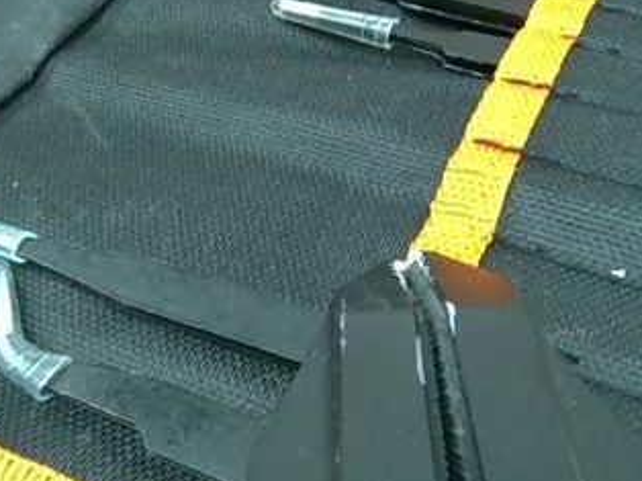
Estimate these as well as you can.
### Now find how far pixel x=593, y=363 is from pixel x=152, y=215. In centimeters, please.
It's about 6.8 centimeters.

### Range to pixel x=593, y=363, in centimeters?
Depth: 10.2 centimeters.

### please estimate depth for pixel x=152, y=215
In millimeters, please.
I'd say 126 millimeters.

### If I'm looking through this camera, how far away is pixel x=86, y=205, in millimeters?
Roughly 128 millimeters.

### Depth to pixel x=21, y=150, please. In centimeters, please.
Depth: 14.0 centimeters.

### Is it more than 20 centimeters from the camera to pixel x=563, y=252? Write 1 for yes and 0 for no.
0

